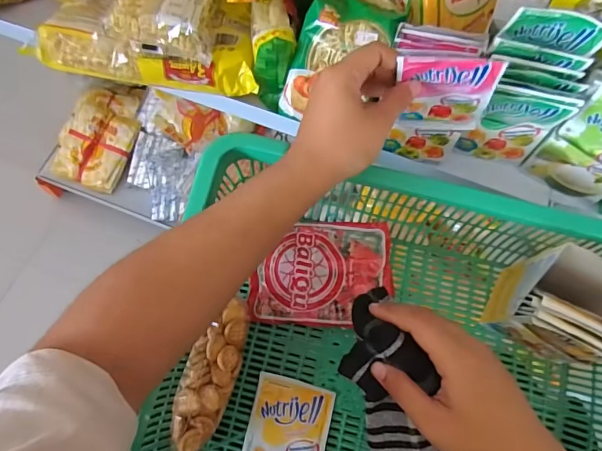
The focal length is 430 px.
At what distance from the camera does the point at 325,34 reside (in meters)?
0.431

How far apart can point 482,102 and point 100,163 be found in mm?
791

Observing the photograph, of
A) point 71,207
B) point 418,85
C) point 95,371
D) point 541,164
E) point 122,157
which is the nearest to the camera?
point 95,371

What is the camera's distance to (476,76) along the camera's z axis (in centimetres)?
33.5

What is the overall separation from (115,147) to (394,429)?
80.3 cm

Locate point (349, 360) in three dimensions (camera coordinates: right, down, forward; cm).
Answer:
(3.9, 10.7, 34.0)

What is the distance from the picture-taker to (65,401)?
8.63 inches

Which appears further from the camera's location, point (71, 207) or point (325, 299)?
point (71, 207)

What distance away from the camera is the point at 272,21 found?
449 mm

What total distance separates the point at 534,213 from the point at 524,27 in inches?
6.36

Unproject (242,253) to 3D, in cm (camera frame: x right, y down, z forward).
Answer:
(-4.2, 2.0, 30.9)

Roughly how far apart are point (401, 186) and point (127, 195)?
2.280ft

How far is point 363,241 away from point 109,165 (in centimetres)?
65.2

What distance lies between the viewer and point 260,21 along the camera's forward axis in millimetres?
453

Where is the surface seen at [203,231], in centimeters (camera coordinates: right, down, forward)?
(-6.5, 0.4, 28.6)

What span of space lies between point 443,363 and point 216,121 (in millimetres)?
719

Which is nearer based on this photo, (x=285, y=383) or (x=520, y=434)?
(x=520, y=434)

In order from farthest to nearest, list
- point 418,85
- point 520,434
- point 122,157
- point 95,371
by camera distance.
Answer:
1. point 122,157
2. point 418,85
3. point 520,434
4. point 95,371

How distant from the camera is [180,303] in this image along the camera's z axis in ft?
0.930

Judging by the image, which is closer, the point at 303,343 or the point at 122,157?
the point at 303,343

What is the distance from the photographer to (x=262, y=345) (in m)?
0.446

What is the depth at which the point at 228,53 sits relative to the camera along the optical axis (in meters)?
0.459

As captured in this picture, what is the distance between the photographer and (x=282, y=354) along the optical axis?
0.443 metres
